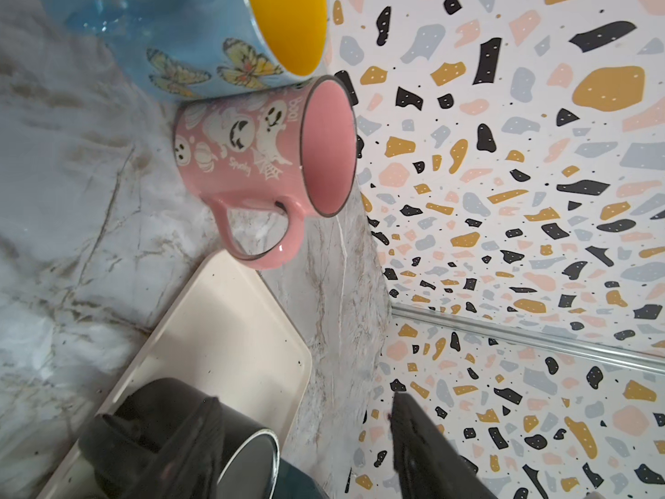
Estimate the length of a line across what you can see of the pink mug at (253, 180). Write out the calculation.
True span ≈ 13.1 cm
Endpoints: (193, 193), (355, 160)
Apparent span = √((355 − 193)² + (193 − 160)²) = 165 px
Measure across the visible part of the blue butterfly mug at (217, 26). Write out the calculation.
True span ≈ 13.9 cm
Endpoints: (64, 26), (326, 26)
Apparent span = 326 − 64 = 262 px
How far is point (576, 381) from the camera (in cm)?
73.5
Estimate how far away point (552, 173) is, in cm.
46.2
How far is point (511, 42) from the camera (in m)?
0.359
